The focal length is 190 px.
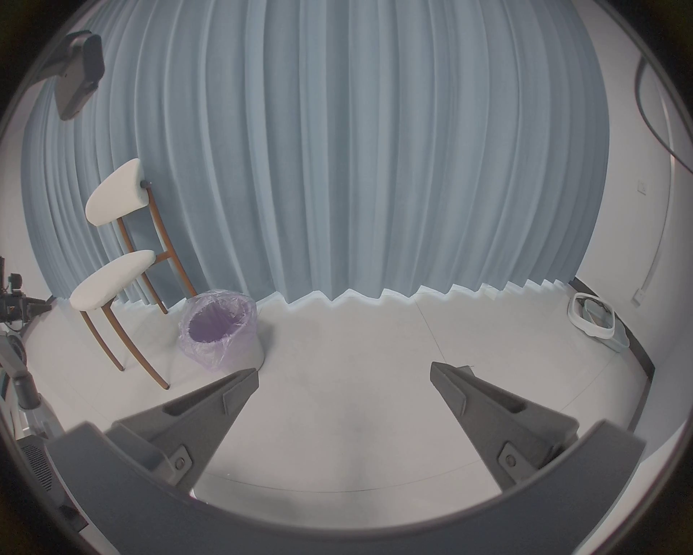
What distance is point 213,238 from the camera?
0.732 metres

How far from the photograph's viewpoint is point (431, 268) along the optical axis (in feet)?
2.731

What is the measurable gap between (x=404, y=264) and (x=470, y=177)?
45.0cm

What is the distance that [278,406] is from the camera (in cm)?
49.9

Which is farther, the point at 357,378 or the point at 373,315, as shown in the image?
the point at 373,315

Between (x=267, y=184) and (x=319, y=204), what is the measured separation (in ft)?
0.671

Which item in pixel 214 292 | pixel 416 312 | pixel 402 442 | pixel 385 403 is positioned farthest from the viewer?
pixel 416 312

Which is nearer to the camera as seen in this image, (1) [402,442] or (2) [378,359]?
(1) [402,442]

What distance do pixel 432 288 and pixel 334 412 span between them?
28.58 inches

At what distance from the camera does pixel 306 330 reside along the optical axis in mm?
766

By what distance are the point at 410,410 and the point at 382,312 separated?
0.421 metres

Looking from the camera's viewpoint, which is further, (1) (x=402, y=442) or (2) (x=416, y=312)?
(2) (x=416, y=312)

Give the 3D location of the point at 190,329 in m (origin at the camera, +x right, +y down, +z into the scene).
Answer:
(-0.476, 0.160, 0.469)

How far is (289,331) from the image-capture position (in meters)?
0.762

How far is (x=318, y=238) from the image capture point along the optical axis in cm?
78.4

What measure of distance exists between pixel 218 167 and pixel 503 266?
1.374m

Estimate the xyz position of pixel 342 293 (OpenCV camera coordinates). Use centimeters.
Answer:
(-0.8, 7.9, 93.3)

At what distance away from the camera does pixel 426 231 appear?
712 millimetres

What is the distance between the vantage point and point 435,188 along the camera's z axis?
24.25 inches

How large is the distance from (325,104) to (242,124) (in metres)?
0.311

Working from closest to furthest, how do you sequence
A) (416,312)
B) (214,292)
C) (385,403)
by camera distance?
1. (385,403)
2. (214,292)
3. (416,312)

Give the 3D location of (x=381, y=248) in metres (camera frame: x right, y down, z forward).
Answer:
(0.152, -0.121, 0.750)

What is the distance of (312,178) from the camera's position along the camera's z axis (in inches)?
25.38
